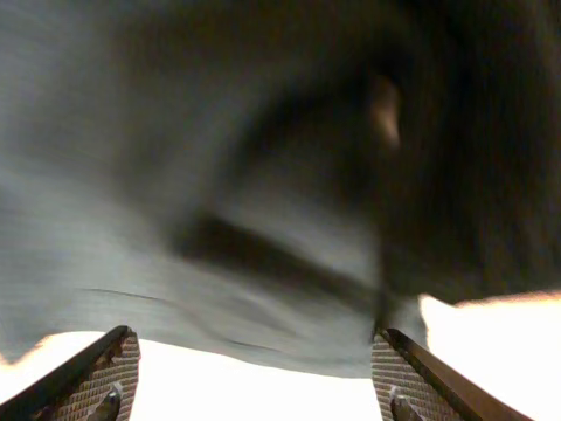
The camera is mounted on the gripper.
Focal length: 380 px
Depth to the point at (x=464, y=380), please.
2.7 inches
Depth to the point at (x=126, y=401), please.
3.3 inches
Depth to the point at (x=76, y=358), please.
2.8 inches
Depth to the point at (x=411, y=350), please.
3.1 inches
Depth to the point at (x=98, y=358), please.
2.8 inches
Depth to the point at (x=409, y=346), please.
3.2 inches
